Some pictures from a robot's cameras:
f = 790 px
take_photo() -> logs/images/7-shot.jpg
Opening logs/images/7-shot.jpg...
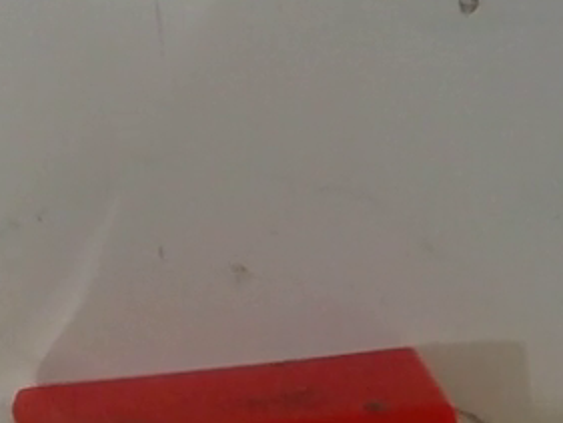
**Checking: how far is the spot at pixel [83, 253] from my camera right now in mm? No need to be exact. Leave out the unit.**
91

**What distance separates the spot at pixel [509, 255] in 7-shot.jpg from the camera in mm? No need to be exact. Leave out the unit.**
93

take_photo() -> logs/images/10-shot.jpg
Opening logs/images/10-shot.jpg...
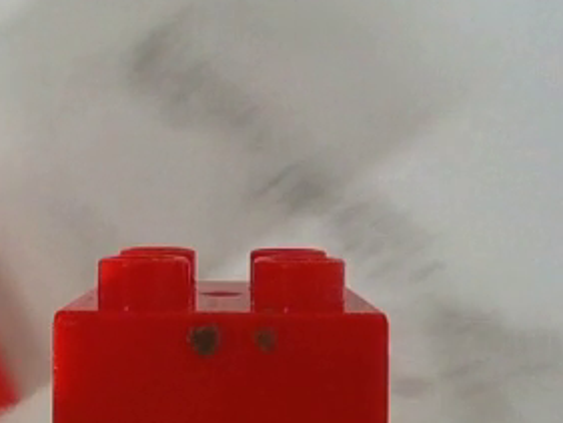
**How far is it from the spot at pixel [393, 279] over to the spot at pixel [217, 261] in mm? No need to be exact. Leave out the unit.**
33

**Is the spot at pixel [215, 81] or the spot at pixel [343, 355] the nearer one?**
spot at pixel [343, 355]

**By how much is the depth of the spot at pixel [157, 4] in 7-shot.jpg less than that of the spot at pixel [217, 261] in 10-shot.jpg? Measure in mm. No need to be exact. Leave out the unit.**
64

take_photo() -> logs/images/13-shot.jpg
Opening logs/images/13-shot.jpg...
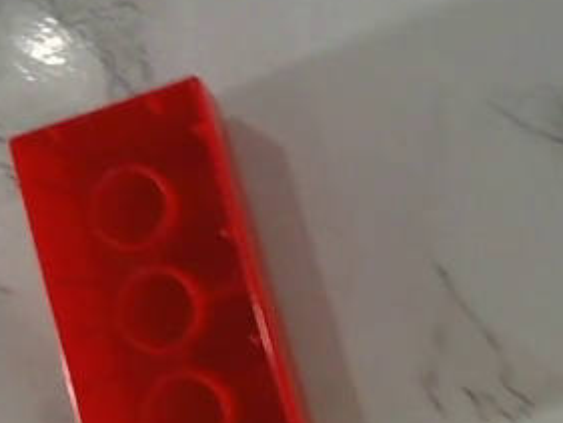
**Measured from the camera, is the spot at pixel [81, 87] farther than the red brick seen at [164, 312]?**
yep

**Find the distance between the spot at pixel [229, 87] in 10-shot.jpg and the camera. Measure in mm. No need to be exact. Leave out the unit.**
154

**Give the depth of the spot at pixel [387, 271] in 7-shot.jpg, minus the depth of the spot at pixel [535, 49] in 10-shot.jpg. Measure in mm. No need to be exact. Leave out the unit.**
-59

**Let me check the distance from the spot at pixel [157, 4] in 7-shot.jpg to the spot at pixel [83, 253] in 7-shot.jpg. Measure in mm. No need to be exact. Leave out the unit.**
30

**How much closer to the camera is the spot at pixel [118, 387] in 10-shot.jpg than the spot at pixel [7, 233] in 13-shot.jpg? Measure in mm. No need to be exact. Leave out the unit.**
69

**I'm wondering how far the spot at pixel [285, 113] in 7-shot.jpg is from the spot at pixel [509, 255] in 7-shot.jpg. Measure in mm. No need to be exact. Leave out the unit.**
30

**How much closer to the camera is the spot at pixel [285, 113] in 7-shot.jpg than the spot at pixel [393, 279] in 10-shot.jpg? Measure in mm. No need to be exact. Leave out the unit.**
60

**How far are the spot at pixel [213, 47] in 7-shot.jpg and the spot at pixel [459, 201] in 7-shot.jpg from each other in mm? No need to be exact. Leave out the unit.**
33

